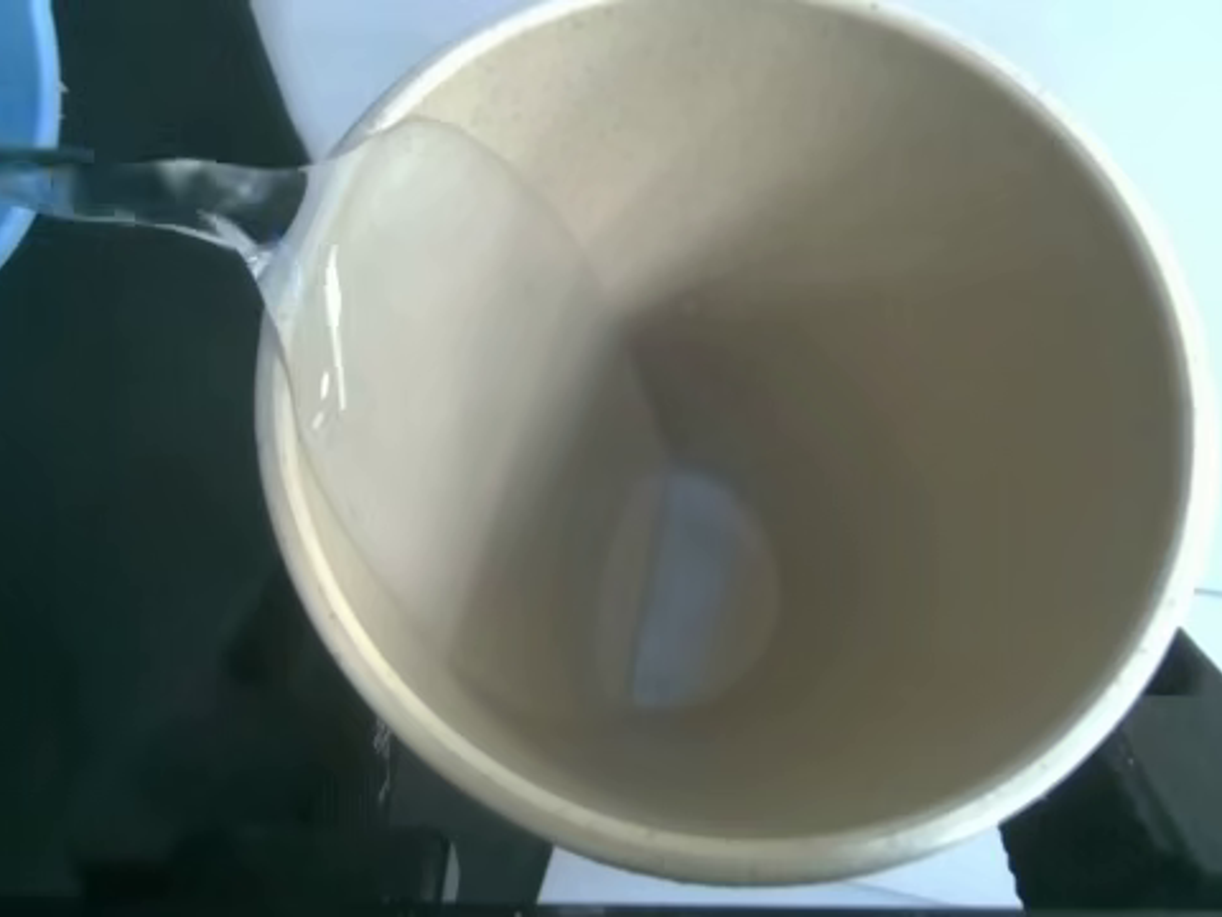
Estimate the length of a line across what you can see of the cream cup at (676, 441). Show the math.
Actual size ≈ 7.7 cm
Edge pixels: (260, 441), (1215, 441)
Apparent size = 1215 - 260 = 955 px
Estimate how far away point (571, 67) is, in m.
0.083
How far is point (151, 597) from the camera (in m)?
0.230
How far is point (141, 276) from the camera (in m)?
0.239
